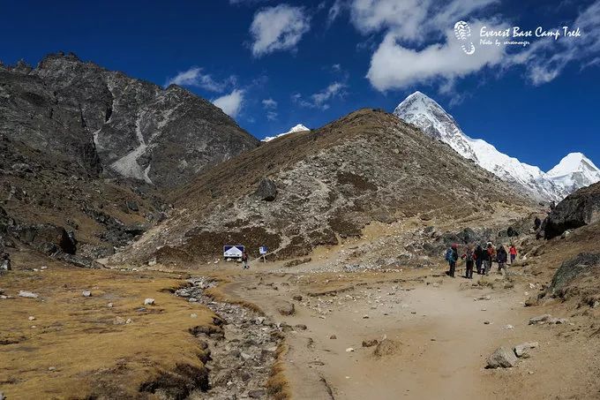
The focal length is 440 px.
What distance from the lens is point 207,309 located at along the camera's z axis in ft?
104

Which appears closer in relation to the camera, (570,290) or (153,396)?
(153,396)

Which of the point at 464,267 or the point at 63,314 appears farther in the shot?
the point at 464,267

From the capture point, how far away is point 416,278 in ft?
121

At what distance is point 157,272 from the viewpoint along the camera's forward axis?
5841 centimetres

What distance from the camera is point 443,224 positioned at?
69.3 m

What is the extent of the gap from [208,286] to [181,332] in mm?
23660

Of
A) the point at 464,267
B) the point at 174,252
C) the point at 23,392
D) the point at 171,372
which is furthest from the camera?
the point at 174,252

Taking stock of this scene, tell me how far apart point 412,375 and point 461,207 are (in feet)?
220

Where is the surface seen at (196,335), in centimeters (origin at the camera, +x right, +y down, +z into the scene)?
(-570, 748, 2406)

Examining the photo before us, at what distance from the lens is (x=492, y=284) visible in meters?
29.1

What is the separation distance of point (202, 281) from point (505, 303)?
1362 inches

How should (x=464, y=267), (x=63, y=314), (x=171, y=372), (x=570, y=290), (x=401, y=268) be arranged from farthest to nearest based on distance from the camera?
1. (x=401, y=268)
2. (x=464, y=267)
3. (x=63, y=314)
4. (x=570, y=290)
5. (x=171, y=372)

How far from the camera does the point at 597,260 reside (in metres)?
22.1

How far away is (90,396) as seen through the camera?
14156 millimetres

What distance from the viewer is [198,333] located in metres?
24.5

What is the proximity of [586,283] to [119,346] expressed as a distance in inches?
837

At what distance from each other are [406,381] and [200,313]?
17.0m

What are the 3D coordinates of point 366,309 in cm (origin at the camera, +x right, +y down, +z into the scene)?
(426, 699, 2794)

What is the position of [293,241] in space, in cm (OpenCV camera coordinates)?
(-100, 628, 6625)

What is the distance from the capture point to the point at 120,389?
14.8m

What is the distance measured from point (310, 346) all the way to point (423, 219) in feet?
181

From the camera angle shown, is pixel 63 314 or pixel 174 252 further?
pixel 174 252
